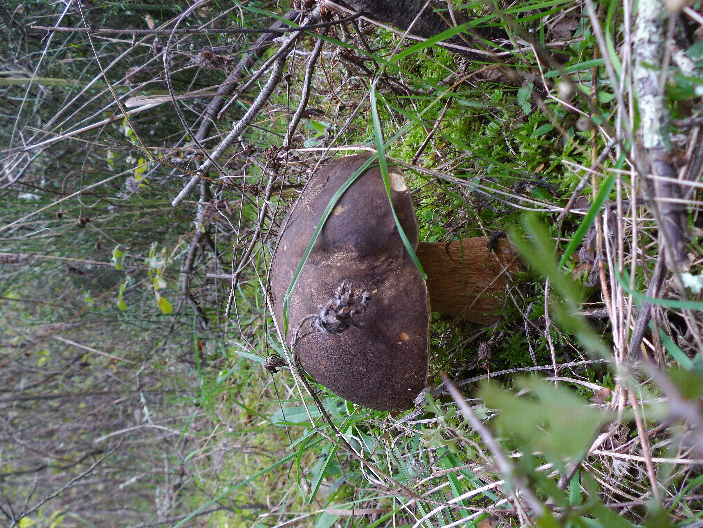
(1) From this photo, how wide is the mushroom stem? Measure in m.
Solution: Approximately 0.044 m
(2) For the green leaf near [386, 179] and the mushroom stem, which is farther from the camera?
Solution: The mushroom stem
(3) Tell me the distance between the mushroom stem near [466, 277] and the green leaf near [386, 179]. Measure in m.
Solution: Approximately 0.081 m
